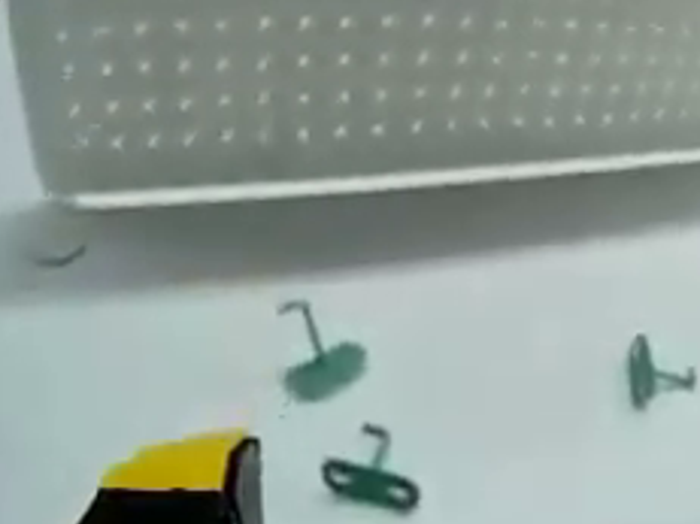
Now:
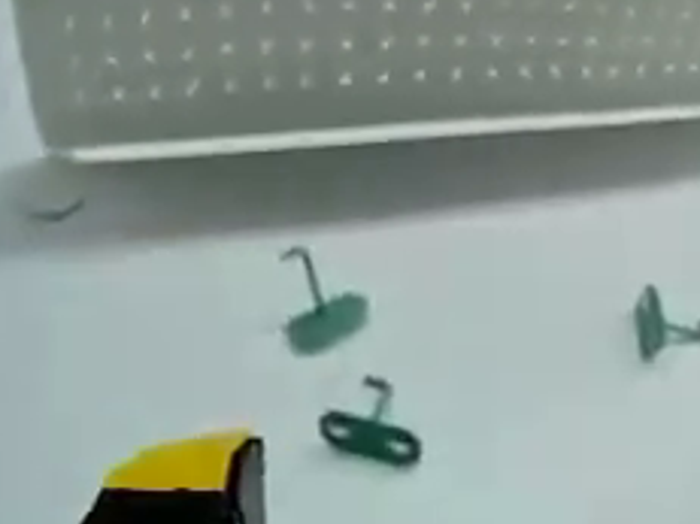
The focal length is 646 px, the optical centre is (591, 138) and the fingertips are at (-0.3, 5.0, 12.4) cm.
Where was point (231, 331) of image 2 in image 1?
[230, 378]
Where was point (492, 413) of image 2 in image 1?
[488, 458]
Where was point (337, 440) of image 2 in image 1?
[338, 486]
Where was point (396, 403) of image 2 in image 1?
[394, 450]
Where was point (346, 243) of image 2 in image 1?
[346, 293]
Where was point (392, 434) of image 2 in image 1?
[391, 481]
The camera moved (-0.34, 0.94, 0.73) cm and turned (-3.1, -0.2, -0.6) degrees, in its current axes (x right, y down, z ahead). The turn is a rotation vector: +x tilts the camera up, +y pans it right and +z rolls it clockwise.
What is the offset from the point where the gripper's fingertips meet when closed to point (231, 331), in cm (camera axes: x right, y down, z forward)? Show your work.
In image 1: (230, 378)
Lens distortion: too large to triangulate
Depth by eye: about 27.1 cm
Right of the camera: about -17.7 cm
Down from the camera: about 9.5 cm
Offset = (right, down, depth) - fingertips = (-17.7, 9.5, 27.1) - (-0.3, 5.0, 12.4) = (-17.4, 4.5, 14.7) cm
Would closing now pinch that exact spot? no
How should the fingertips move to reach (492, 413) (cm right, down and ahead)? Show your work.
In image 1: (488, 458)
Lens distortion: too large to triangulate
Depth by eye: about 27.7 cm
Right of the camera: about -4.6 cm
Down from the camera: about 12.7 cm
Offset = (right, down, depth) - fingertips = (-4.6, 12.7, 27.7) - (-0.3, 5.0, 12.4) = (-4.3, 7.7, 15.3) cm
Would closing now pinch that exact spot? no
